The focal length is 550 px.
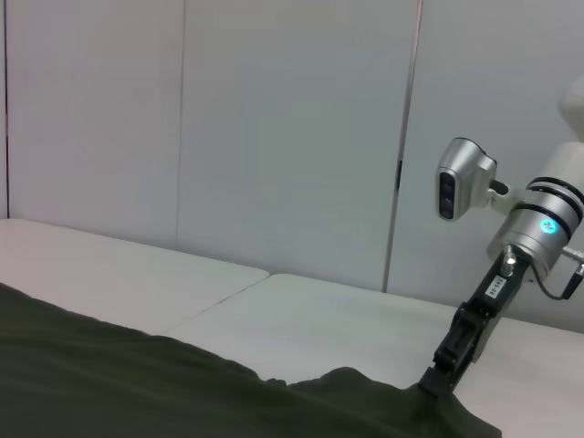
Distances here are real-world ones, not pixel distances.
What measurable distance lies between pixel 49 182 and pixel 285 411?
0.76m

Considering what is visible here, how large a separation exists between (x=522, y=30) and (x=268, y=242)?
451 millimetres

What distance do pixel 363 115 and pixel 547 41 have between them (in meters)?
0.24

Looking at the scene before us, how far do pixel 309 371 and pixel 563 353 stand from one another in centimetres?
30.2

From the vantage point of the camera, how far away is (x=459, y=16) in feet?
2.33

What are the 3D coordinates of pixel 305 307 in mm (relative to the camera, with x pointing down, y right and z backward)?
(110, 25, -714)

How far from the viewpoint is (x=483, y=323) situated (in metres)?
0.48

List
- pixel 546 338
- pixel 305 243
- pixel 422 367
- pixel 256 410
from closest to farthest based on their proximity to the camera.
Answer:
pixel 256 410, pixel 422 367, pixel 546 338, pixel 305 243

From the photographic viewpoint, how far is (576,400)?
0.52m

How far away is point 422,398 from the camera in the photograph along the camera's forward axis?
1.553 feet

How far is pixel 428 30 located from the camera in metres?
0.73

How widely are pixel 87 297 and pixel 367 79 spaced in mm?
466

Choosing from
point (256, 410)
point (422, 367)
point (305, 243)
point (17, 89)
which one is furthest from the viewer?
point (17, 89)

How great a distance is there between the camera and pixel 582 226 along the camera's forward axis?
696 millimetres

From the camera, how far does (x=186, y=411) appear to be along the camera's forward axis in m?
0.45

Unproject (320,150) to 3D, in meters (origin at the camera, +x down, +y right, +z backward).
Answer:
(-0.105, 0.051, -0.809)

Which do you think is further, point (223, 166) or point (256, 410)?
point (223, 166)

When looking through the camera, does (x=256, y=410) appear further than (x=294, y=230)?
No

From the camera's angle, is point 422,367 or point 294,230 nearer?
point 422,367

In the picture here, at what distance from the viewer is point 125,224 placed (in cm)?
97.5

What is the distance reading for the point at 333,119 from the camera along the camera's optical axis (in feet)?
2.61

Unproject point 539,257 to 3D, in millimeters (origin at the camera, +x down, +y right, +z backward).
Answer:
(32, 223, -494)

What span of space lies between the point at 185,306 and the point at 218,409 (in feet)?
0.80
